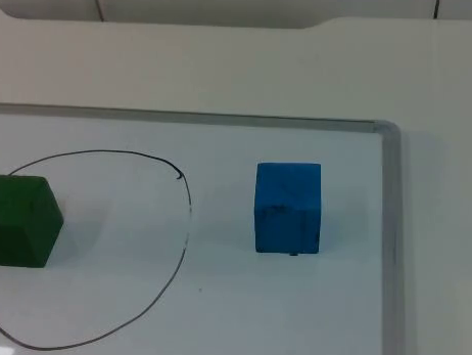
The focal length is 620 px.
Give your best guess for how wide the blue cube @ (288,187) is. (in inches)
1.9 inches.
Please estimate the real-world length of the blue cube @ (288,187), taking its longest visible dimension. (in inches)
2.7 inches.
